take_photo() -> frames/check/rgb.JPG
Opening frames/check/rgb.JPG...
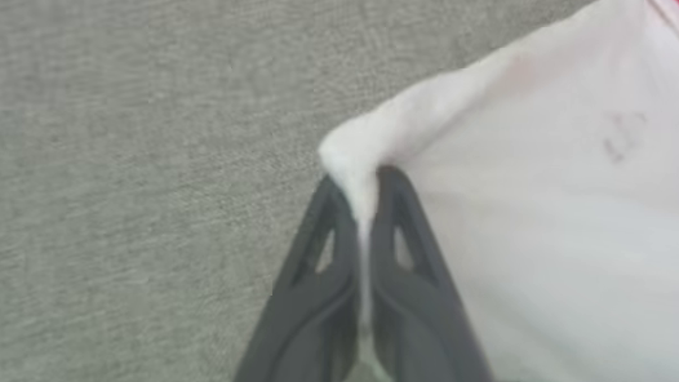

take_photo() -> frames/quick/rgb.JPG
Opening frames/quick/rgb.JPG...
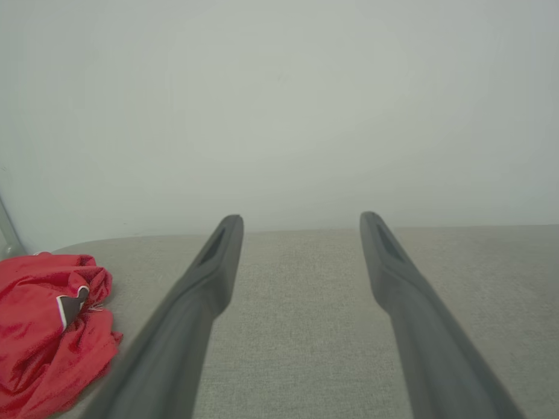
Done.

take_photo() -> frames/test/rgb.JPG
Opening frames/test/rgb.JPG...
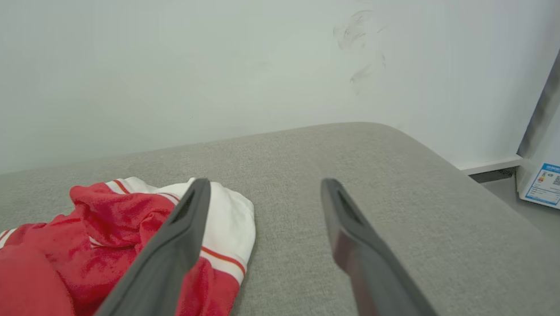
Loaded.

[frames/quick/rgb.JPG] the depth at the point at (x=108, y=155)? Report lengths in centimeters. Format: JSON {"answer_cm": 65.9}
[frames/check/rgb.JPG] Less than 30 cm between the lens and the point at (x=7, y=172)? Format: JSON {"answer": true}
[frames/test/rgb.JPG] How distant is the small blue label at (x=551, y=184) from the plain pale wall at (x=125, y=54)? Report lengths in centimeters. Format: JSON {"answer_cm": 98.7}
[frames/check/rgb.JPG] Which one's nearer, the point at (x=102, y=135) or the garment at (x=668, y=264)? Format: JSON {"answer": "garment at (x=668, y=264)"}
